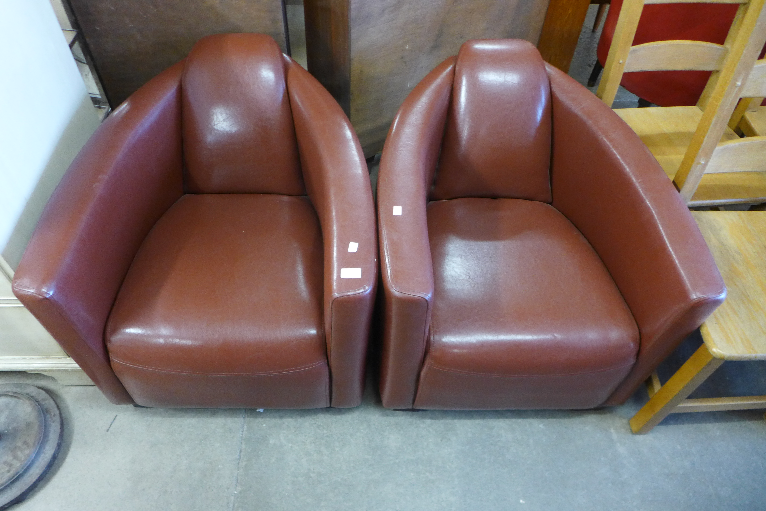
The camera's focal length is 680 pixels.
3D distance between the curved leather armrest at [408, 231] and the brown leather armchair at [215, 239] - 0.5 m
farther object (the spot at pixel [499, 205] | the curved leather armrest at [408, 231]) - the spot at pixel [499, 205]
sensor-to-brown leather armchair at [215, 239] distance - 1.7 m
the leather armchair backrest at [497, 125] camera depth - 1.8 m
the spot at pixel [499, 205]–the leather armchair backrest at [497, 125] distance - 0.2 m
the spot at pixel [167, 20] depth from viewpoint - 1.9 m
the spot at pixel [346, 369] distance from viewpoint - 1.6 m
